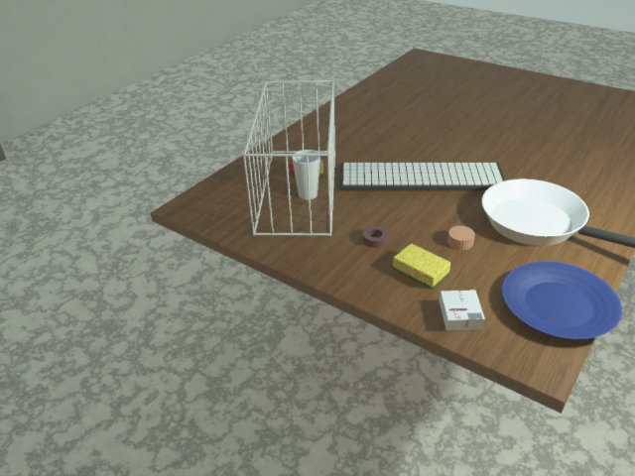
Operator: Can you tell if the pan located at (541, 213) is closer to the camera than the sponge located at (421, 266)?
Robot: no
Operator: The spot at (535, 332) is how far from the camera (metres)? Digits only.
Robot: 1.12
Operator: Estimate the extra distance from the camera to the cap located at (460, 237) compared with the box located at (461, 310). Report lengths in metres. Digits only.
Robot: 0.19
